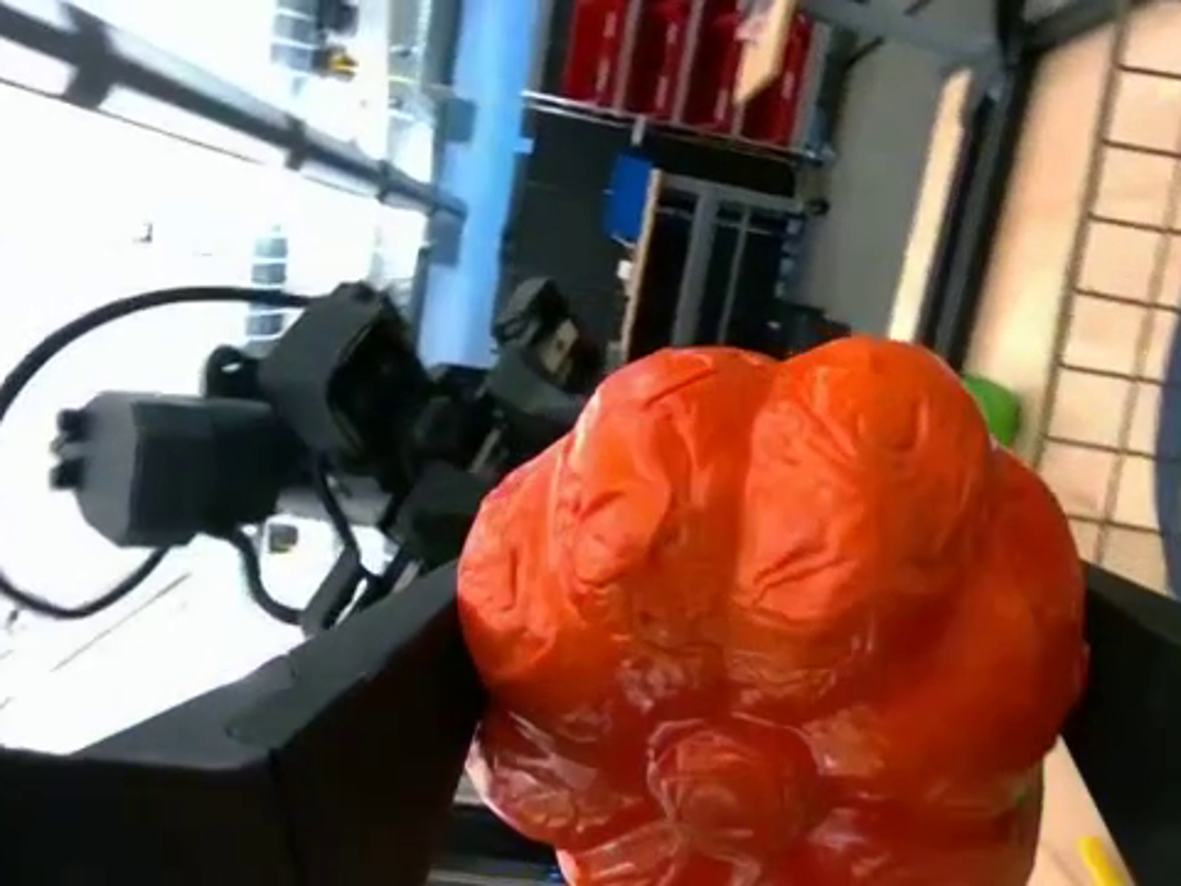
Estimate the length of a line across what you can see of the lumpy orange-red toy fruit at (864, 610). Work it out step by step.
True size ≈ 6.7 cm
Opposite edges: (461, 610), (1083, 610)
Size in the image = 1083 - 461 = 622 px
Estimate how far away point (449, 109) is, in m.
4.306
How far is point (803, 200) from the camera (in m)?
4.321
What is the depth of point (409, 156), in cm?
438.6
